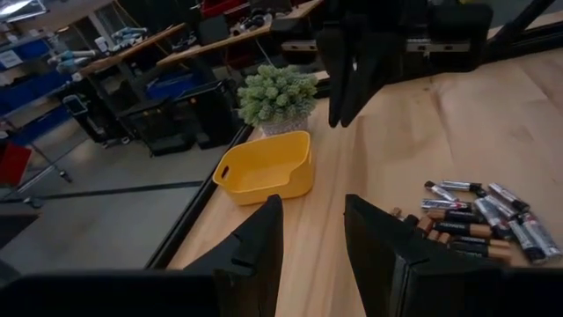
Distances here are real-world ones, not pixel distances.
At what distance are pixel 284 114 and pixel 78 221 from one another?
275.1cm

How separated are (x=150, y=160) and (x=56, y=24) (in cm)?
287.8

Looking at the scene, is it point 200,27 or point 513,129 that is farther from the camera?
point 200,27

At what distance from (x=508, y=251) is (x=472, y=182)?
0.333ft

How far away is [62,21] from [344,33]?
529.8 centimetres

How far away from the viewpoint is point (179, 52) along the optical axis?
10.488 feet

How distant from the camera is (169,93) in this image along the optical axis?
3.18 metres

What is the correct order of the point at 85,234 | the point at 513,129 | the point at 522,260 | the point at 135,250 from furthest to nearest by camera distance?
the point at 85,234 > the point at 135,250 > the point at 513,129 > the point at 522,260

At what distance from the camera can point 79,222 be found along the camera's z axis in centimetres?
246.4

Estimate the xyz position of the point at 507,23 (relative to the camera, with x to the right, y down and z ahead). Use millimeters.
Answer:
(400, -246, 504)

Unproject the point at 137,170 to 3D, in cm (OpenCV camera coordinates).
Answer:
(-149.7, 9.7, 291.5)

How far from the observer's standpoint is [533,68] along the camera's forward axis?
478 mm

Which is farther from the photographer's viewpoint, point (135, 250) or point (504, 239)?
point (135, 250)

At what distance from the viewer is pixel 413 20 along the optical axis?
232mm

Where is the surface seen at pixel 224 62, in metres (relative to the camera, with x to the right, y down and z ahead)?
(-0.714, -1.206, 3.472)

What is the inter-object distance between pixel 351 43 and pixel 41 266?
109.14 inches

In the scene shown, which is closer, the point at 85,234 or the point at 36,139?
the point at 85,234

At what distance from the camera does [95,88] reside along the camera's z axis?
333.2cm

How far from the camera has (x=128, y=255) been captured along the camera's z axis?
6.052 feet

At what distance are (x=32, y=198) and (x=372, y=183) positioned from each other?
12.954 ft

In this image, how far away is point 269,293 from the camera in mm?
75

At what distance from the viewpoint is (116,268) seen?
1790 mm

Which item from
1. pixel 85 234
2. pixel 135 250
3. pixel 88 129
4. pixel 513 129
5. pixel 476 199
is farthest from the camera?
pixel 88 129
